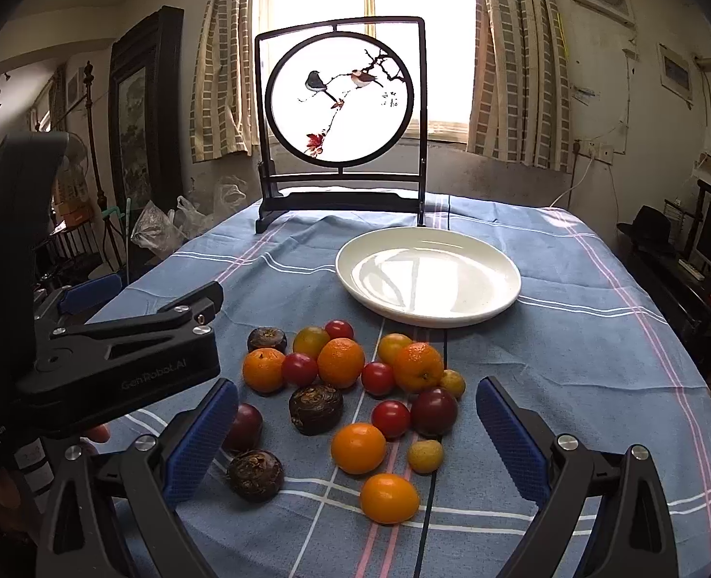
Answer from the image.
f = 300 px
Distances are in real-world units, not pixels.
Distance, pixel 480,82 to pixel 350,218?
79 centimeters
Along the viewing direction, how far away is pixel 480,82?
83 centimeters
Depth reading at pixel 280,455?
20 centimeters
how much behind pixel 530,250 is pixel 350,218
14 centimeters
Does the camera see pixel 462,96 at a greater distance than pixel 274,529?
yes
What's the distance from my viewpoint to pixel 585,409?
21 centimeters
